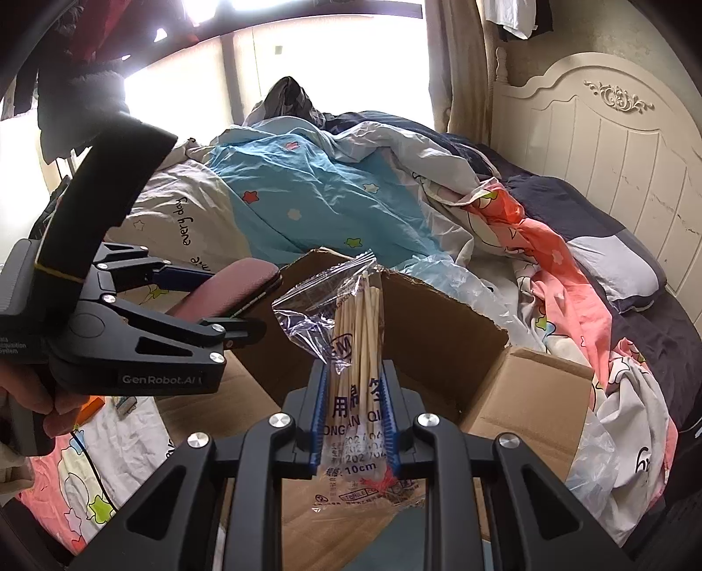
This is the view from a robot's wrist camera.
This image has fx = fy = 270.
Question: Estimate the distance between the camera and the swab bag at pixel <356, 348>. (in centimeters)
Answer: 12.0 centimeters

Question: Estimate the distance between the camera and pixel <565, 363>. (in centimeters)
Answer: 15.5 centimeters

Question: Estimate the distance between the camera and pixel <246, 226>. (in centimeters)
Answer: 48.9 centimeters

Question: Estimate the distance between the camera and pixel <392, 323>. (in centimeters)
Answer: 31.5 centimeters

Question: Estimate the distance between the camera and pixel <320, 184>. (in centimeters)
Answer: 49.3 centimeters

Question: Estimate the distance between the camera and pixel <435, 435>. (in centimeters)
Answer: 6.8 centimeters

